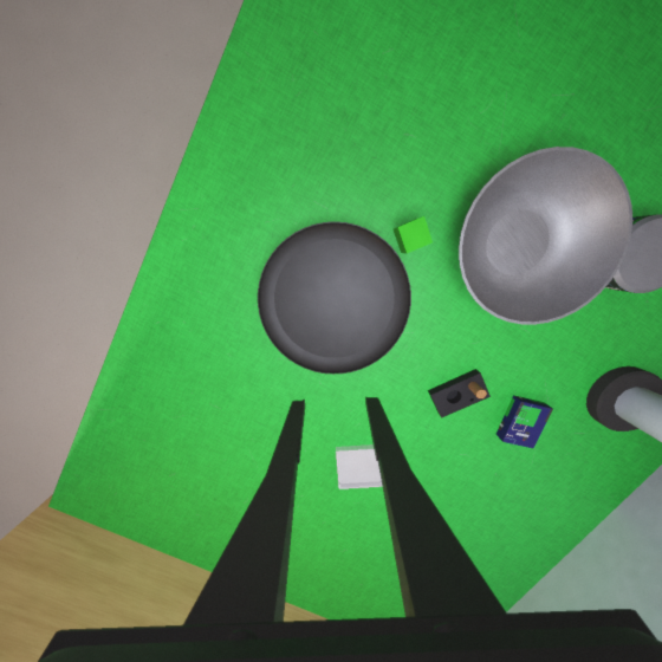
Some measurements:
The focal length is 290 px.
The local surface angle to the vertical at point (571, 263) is 47°.
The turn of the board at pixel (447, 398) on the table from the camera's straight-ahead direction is 62°.
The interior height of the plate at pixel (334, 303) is 1.2 cm.
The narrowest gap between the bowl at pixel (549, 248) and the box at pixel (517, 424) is 12.0 cm.
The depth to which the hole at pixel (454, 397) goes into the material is 1.2 cm.
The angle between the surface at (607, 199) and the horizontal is 60°.
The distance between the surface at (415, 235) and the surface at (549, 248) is 17.0 cm.
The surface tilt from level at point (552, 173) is 51°.
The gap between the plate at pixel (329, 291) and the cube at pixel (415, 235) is 0.6 cm.
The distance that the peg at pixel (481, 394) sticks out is 2.3 cm.
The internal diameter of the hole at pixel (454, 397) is 2.0 cm.
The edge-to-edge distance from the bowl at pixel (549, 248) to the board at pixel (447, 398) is 8.4 cm.
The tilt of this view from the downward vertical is 16°.
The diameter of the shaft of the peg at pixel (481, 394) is 1.2 cm.
